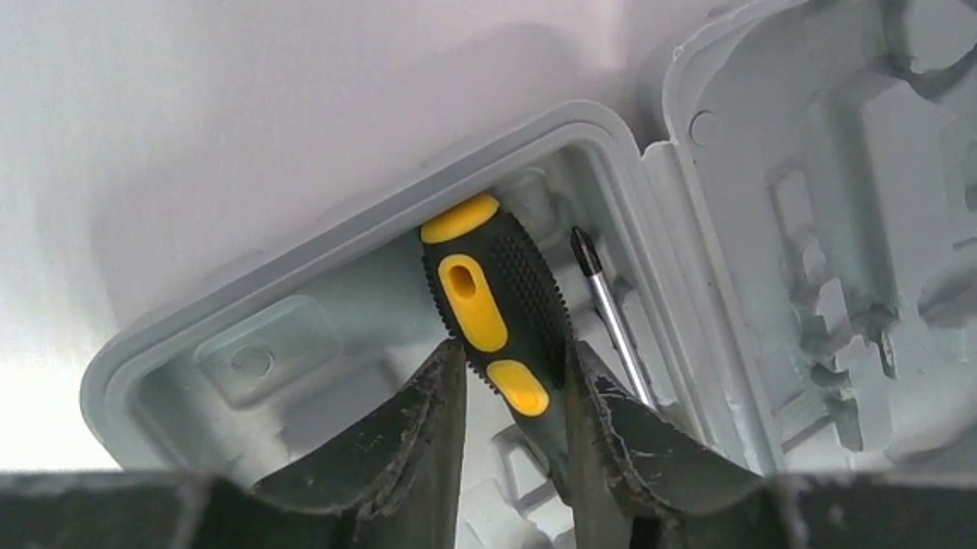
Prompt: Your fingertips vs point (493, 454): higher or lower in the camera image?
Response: higher

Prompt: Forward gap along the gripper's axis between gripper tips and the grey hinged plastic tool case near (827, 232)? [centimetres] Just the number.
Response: 5.1

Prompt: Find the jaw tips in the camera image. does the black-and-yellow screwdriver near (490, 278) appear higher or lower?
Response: higher

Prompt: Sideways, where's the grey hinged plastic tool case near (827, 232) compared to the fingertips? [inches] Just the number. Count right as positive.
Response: +3.6

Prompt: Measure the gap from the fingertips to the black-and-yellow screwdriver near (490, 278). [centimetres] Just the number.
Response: 2.3

